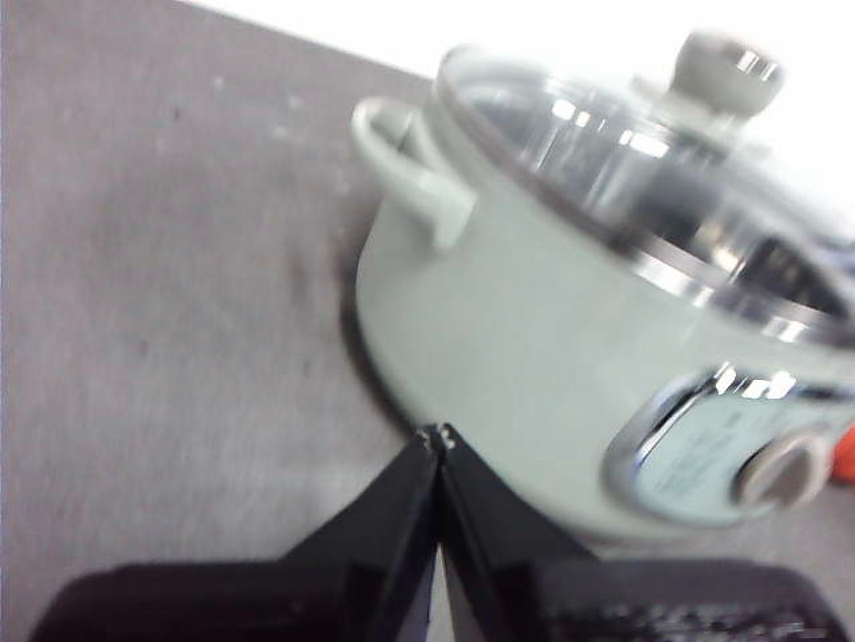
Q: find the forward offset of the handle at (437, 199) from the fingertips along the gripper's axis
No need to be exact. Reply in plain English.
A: Along the tool axis, the handle at (437, 199) sits beyond the tool tip by 11 cm.
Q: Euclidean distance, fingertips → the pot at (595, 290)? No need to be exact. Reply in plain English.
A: The gap from the gripper tips to the pot at (595, 290) is around 10 cm.
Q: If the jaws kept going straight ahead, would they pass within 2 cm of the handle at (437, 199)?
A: no
